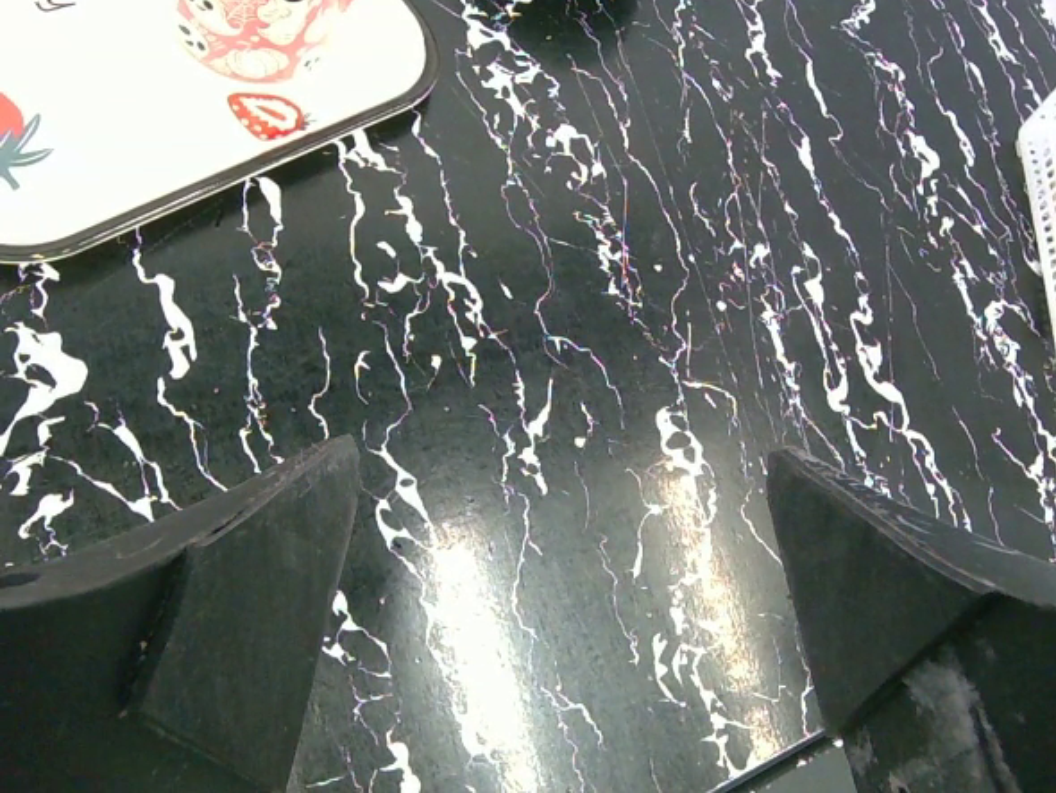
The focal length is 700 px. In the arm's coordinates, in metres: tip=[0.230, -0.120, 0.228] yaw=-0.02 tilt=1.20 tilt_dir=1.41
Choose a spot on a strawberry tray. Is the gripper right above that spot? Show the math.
Strawberry tray: pixel (120, 131)
Where the gripper would land: (413, 535)
Gap right in the image ≈ -0.161 m
Gap up in the image ≈ 0.188 m
Image right, in the arm's axes = (cos(yaw), sin(yaw)) = (cos(-0.02), sin(-0.02)) = (1.000, -0.020)
Image up, in the arm's axes = (-sin(yaw), cos(yaw)) = (0.020, 1.000)
Move = gap right * image right + gap up * image up = -0.161 * (1.000, -0.020) + 0.188 * (0.020, 1.000) = (-0.157, 0.191) m
New position = tip + move = (0.230, -0.120) + (-0.157, 0.191) = (0.073, 0.071) m
Distance to move = sqrt((-0.157)^2 + 0.191^2) = 0.247 m
Lined up (within 0.02 m)? 0.247 >= 0.02, so no
